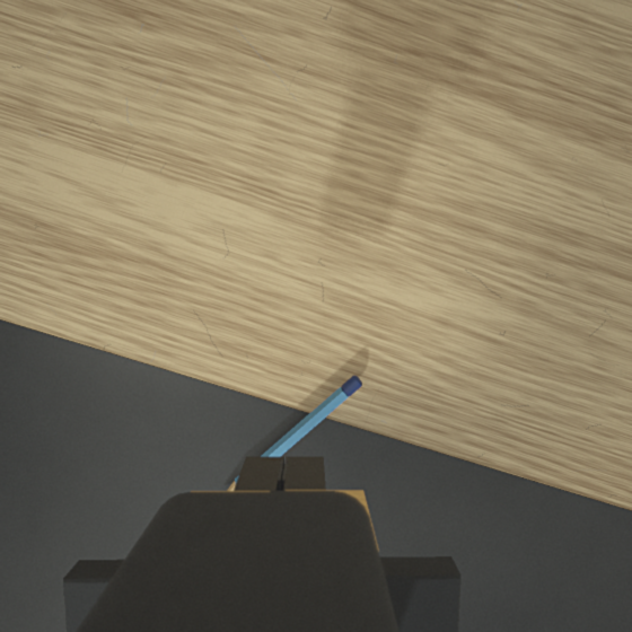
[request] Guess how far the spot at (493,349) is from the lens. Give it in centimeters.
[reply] I'd estimate 17.3 centimeters.
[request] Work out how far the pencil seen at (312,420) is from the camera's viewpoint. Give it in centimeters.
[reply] About 17.1 centimeters.
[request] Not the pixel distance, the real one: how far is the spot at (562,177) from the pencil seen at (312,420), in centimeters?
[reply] About 17.0 centimeters, straight-line.
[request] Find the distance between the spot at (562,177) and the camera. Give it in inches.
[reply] Roughly 6.4 inches from the viewpoint.
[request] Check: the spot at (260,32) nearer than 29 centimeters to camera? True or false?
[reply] true
